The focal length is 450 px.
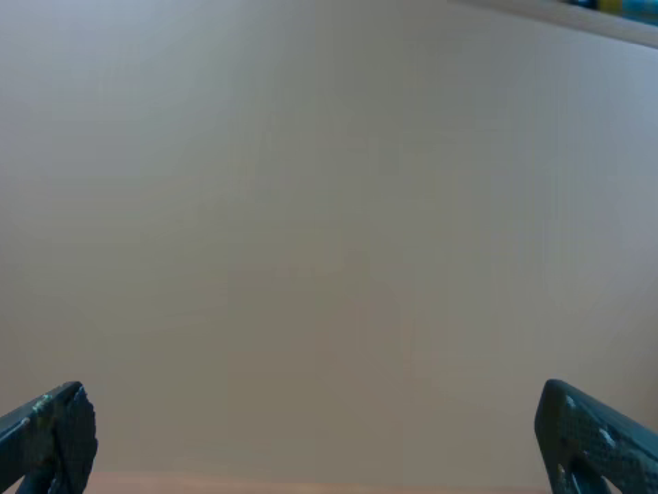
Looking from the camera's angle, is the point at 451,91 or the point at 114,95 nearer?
the point at 114,95

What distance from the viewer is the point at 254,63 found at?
23.11 inches

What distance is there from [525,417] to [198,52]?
0.725 metres

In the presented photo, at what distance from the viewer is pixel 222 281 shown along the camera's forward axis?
621 millimetres

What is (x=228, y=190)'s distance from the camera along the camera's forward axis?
0.605m

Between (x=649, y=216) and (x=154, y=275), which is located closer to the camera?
(x=154, y=275)

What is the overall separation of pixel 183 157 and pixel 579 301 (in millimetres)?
631

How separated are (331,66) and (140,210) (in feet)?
1.058

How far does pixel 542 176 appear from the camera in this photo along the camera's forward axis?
0.667m

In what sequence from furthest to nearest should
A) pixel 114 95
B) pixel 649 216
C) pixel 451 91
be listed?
pixel 649 216, pixel 451 91, pixel 114 95

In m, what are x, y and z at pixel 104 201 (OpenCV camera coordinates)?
(-0.299, -0.061, 0.582)

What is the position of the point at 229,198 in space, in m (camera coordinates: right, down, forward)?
(-0.137, -0.067, 0.607)

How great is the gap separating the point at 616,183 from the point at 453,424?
1.463ft

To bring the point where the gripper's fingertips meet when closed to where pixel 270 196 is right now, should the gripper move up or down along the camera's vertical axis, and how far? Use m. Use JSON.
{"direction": "up", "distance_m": 0.103}

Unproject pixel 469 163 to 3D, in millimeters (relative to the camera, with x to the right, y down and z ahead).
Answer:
(203, -120, 649)

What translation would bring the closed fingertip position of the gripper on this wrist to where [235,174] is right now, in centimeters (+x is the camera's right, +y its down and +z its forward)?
(-12.5, -13.2, 50.8)

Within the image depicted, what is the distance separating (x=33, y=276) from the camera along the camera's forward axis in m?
0.583

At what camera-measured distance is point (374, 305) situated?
656 millimetres

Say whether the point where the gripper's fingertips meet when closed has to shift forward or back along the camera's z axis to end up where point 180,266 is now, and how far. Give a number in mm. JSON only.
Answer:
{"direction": "forward", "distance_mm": 514}

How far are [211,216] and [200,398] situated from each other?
0.261 metres

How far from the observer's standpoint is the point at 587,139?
0.668 meters

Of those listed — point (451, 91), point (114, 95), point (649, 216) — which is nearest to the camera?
point (114, 95)

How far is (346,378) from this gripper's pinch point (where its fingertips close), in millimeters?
587

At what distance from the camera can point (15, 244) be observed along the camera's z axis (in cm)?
57.3

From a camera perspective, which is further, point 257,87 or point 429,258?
point 429,258

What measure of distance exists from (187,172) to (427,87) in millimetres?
352

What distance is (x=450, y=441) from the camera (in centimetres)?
69.2
